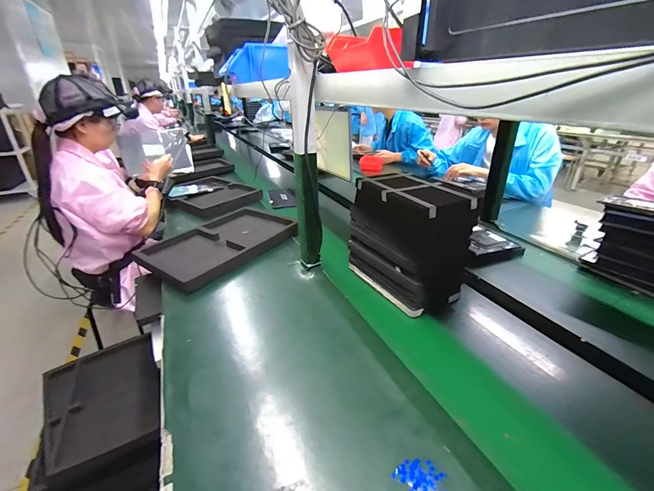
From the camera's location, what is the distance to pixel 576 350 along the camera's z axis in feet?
1.957

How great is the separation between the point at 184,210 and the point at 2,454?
1.106 m

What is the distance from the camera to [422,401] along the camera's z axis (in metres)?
0.479

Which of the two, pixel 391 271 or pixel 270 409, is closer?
pixel 270 409

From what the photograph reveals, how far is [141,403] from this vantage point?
106.9cm

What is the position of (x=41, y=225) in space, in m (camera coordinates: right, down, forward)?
(-0.957, -0.068, 1.042)

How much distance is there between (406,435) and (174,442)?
0.332 m

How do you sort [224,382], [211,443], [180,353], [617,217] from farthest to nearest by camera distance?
[617,217] → [180,353] → [224,382] → [211,443]

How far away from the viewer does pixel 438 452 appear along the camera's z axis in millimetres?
414

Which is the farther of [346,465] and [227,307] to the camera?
[227,307]

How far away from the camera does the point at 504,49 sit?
0.294 metres

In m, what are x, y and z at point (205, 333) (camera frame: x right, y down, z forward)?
(-0.250, 0.181, 0.638)

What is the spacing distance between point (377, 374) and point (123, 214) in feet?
3.188

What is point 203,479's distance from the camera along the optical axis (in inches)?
16.10

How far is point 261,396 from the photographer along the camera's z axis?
510mm

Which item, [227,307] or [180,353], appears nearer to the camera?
[180,353]

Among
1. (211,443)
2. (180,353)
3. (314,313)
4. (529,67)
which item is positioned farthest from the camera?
(314,313)

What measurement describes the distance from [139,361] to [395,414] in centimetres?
107.2

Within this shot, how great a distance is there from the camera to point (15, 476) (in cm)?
107.5

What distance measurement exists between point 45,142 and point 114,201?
28.5 centimetres

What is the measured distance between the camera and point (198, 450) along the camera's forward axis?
1.450 feet

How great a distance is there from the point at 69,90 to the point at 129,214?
39.2 cm

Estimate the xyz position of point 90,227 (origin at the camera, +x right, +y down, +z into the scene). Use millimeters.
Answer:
(-781, -59, 1029)
